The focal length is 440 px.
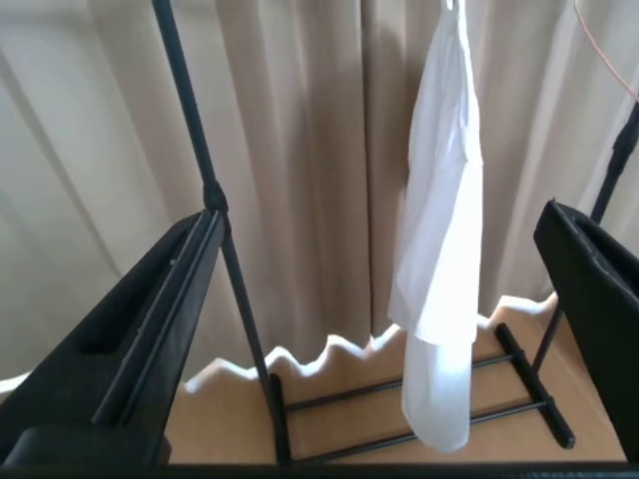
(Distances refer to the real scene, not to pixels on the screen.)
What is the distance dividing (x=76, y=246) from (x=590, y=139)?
4.171 ft

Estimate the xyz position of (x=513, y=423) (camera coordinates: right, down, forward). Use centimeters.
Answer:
(54.4, 51.8, 118.4)

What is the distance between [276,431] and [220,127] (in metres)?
0.82

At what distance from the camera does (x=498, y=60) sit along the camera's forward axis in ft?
2.91

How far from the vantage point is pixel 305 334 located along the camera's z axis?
1.32m

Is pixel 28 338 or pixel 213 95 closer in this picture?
pixel 213 95

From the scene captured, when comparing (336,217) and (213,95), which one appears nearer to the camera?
(213,95)

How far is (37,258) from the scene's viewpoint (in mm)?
1057

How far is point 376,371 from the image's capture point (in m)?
1.36

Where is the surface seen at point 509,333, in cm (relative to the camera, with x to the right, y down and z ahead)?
(62.0, 30.6, 138.3)

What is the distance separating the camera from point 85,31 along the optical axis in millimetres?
743

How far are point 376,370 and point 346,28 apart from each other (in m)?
0.99

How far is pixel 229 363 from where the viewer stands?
1.43m

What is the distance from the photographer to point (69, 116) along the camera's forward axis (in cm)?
83.5

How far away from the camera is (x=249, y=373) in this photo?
1.42 metres

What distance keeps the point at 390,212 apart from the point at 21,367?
1155 mm

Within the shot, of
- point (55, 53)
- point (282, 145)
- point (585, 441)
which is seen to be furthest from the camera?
point (585, 441)

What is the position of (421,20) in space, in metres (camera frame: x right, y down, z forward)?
(0.191, -0.411, 0.801)

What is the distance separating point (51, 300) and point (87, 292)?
9.4 centimetres

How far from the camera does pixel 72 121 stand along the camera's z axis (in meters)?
0.84

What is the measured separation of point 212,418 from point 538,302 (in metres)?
1.14

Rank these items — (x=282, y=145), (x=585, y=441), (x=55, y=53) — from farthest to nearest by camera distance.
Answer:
(x=585, y=441) > (x=282, y=145) > (x=55, y=53)

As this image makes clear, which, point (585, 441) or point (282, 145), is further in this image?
point (585, 441)
